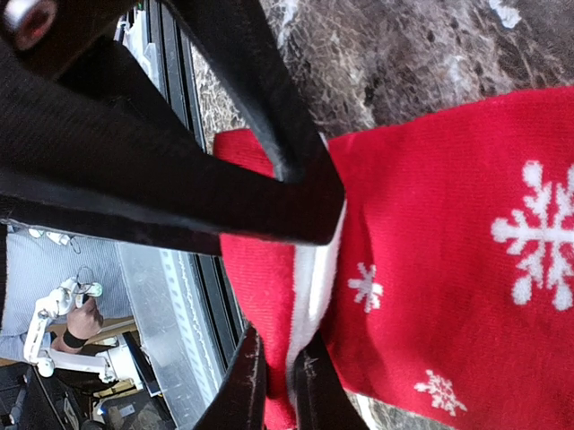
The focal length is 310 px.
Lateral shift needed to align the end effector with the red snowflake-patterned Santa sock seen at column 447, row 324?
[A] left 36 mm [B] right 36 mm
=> [B] right 36 mm
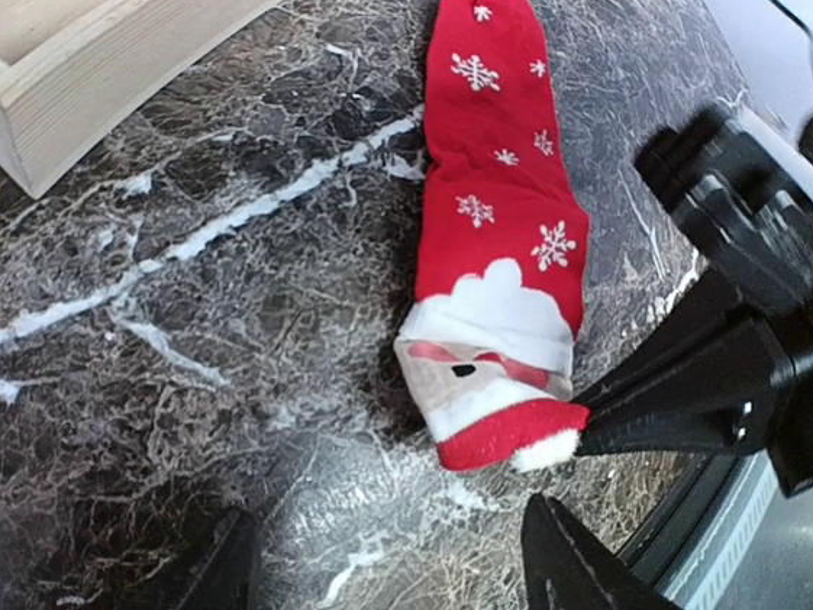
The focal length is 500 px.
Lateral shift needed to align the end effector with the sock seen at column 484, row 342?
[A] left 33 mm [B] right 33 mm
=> [B] right 33 mm
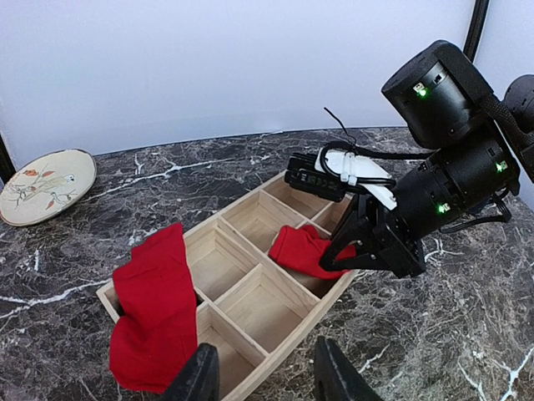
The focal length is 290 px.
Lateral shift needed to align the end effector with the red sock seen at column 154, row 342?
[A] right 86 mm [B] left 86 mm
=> [B] left 86 mm
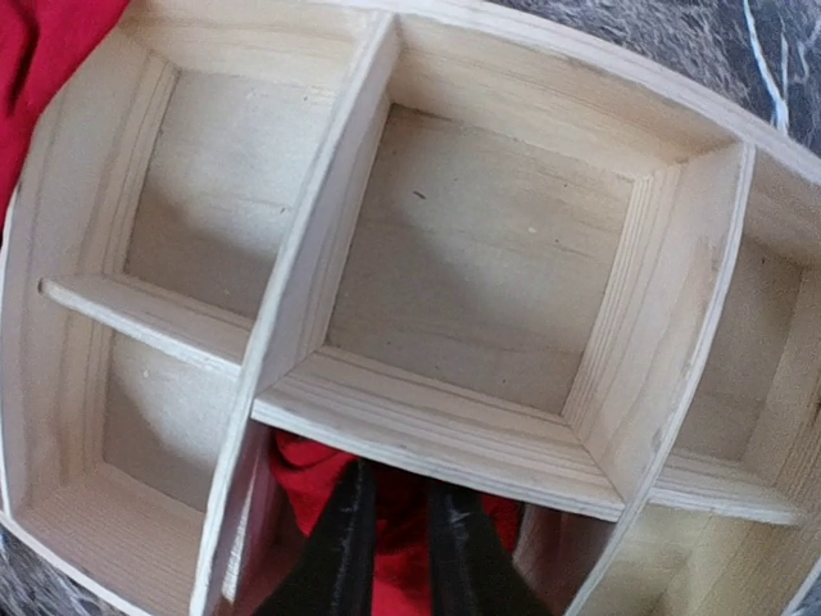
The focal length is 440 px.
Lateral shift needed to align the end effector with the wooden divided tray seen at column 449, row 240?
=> Right 12 mm
